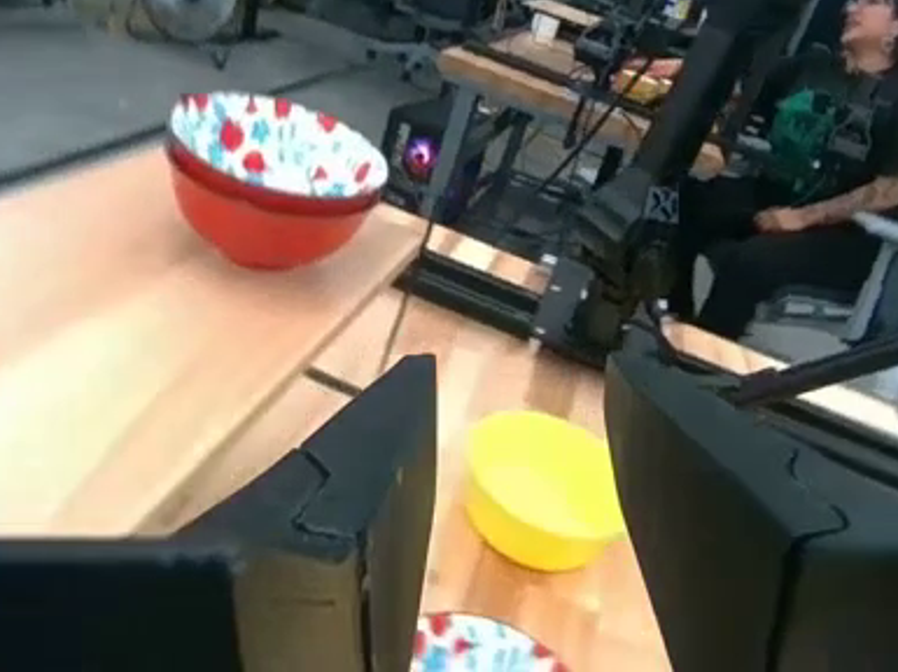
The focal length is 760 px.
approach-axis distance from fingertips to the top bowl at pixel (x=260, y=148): 34.3 centimeters
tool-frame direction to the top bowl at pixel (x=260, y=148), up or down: down
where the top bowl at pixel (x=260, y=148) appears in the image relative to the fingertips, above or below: above
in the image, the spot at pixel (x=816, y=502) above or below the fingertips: below
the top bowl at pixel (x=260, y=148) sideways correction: 12.9 centimeters to the left
